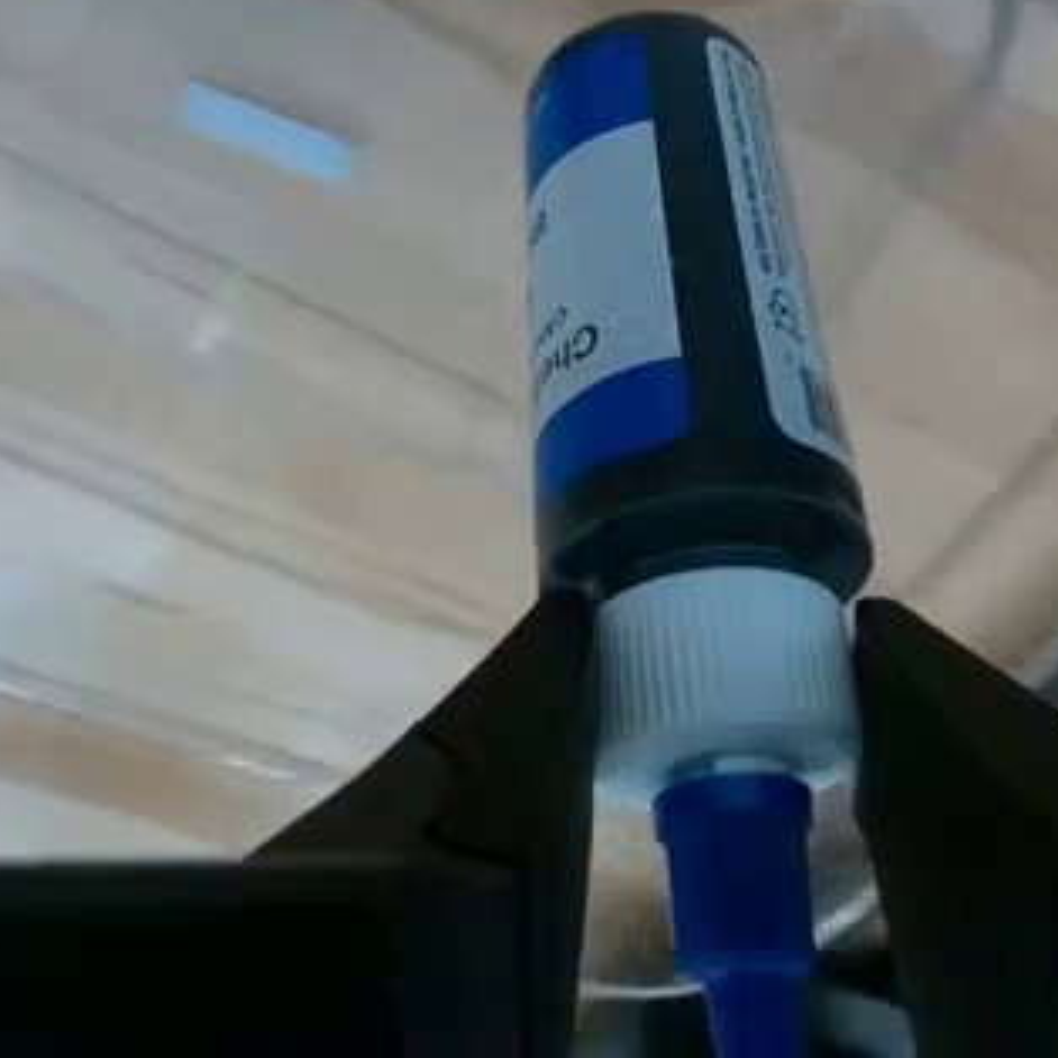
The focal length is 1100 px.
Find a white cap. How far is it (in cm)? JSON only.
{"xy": [722, 638], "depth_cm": 9.7}
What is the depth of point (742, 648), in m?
0.096
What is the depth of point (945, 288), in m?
0.223
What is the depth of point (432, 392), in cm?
23.6
